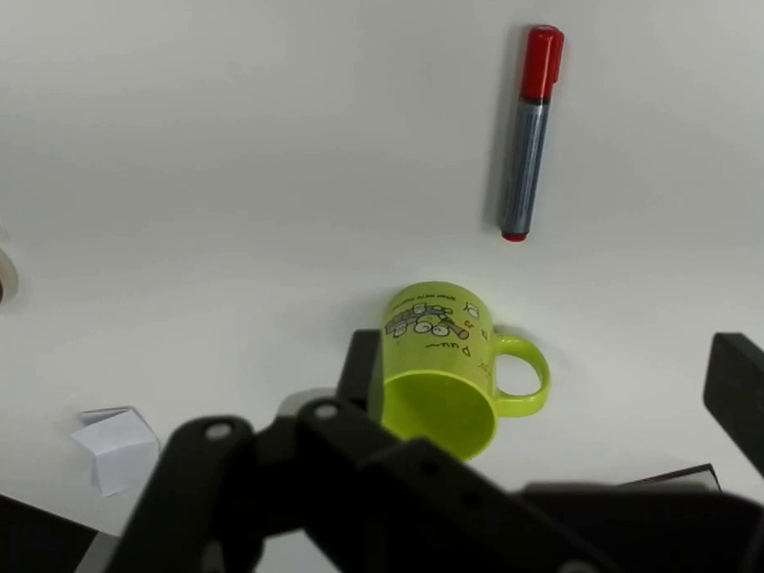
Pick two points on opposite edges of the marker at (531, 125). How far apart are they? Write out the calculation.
Actual size ≈ 12.9 cm
Endpoints: (513, 241), (547, 25)
Apparent size = √((547 − 513)² + (241 − 25)²) = 219 px
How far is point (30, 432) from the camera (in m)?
0.548
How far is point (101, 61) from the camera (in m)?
0.360
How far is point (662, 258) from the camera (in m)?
0.412
